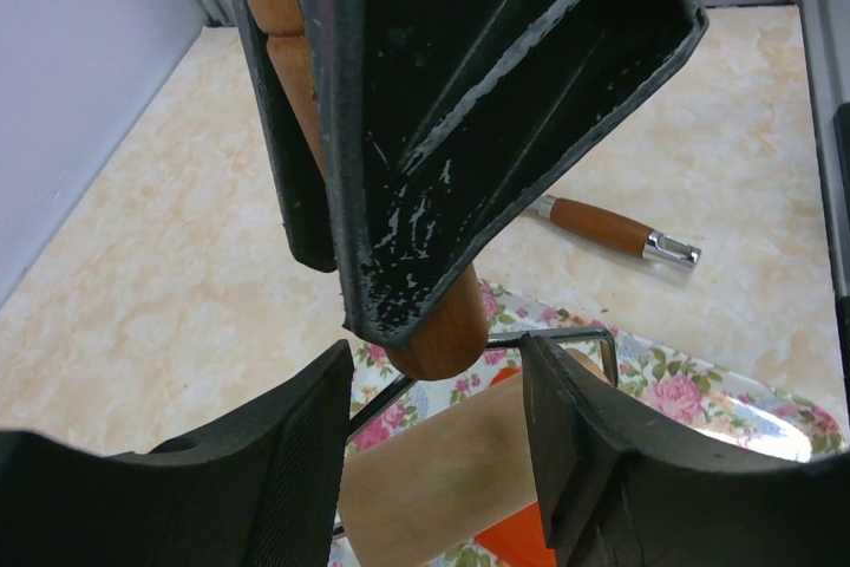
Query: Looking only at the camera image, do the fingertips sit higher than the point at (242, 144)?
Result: No.
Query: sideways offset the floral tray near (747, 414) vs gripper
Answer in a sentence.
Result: The side offset from the fingertips to the floral tray near (747, 414) works out to 18.7 cm right.
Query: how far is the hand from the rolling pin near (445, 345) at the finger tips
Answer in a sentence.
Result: The rolling pin near (445, 345) sits 2.8 cm from the gripper's fingertips.
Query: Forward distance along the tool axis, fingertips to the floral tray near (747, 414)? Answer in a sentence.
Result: Projected onto the approach axis, the distance from the fingertips to the floral tray near (747, 414) comes to 5.9 cm.
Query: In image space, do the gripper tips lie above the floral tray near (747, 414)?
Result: Yes.
